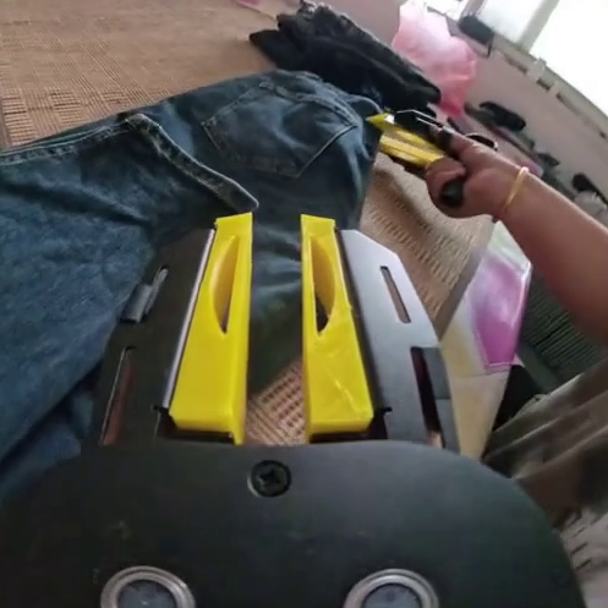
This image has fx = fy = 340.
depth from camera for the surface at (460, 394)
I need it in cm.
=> 50
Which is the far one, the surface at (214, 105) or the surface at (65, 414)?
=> surface at (214, 105)
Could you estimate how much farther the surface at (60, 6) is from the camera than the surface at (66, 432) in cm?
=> 32
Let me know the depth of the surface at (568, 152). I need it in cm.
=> 153
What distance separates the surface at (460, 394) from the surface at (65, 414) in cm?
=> 51
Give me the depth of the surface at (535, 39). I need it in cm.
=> 130
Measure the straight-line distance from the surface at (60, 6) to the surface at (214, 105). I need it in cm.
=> 72
